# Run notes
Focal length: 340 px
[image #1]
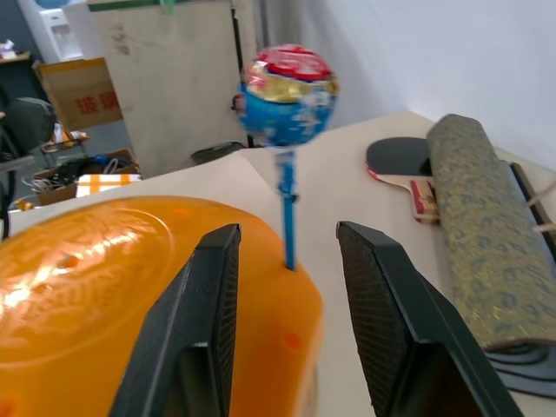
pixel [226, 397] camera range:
71 millimeters
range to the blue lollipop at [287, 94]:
131 millimeters
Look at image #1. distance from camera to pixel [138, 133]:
983 millimeters
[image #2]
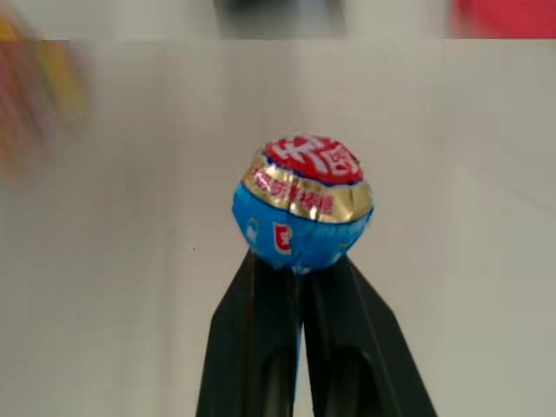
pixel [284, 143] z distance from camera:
77 millimeters
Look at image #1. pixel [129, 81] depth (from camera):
907 millimeters
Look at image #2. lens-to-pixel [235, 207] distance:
75 millimeters
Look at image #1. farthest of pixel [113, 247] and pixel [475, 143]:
pixel [475, 143]
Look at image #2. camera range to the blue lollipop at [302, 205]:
66 millimeters
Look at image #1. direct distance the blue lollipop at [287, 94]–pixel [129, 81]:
915 millimeters
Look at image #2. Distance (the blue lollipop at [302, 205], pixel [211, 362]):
33 millimeters
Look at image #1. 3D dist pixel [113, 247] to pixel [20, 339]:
39 millimeters
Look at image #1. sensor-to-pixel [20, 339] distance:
104 millimeters
